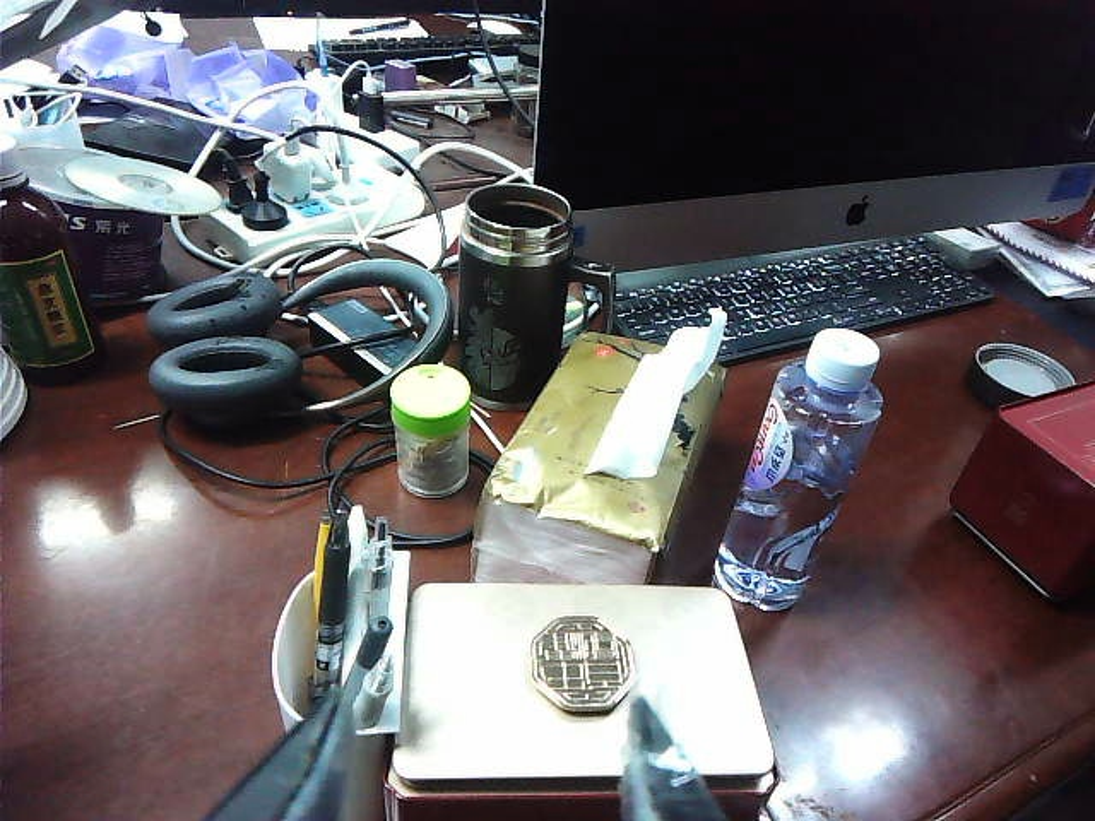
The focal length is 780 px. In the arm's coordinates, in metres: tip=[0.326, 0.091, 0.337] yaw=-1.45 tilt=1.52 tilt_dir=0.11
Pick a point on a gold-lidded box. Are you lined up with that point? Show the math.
Gold-lidded box: at (582, 676)
Spot straight below the gripper: below the picture
Error right in the picture ~ 0.028 m
Error up in the picture ~ 0.147 m
Picture right, in the arm's axes = (cos(yaw), sin(yaw)) = (cos(-1.45), sin(-1.45)) = (0.121, -0.993)
Picture up, in the arm's axes = (-sin(yaw), cos(yaw)) = (0.993, 0.121)
Move = error right * picture right + error up * picture up = 0.028 * (0.121, -0.993) + 0.147 * (0.993, 0.121) = (0.149, -0.010) m
Goal = tip + move = (0.326, 0.091) + (0.149, -0.010) = (0.475, 0.081) m
Length of the move = sqrt(0.149**2 + (-0.010)**2) = 0.149 m
Lined up (within 0.02 m)? 0.149 >= 0.02, so no
